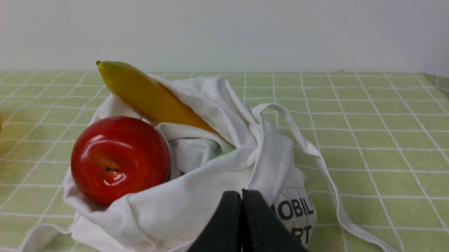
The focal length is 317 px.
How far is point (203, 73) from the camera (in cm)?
54.9
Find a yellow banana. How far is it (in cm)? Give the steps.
Pixel: (151, 96)
Edges: (146, 118), (167, 87)
Size in the image = sqrt((167 - 146)**2 + (118 - 87)**2) = 37 px
Physical size ~ 3.4 cm
Depth = focal length * physical size / size in the image = 317 * 3.4 / 37 = 29.1 cm
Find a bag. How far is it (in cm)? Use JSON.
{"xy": [197, 199], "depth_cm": 23.0}
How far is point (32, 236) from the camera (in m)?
0.27
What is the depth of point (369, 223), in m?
0.09
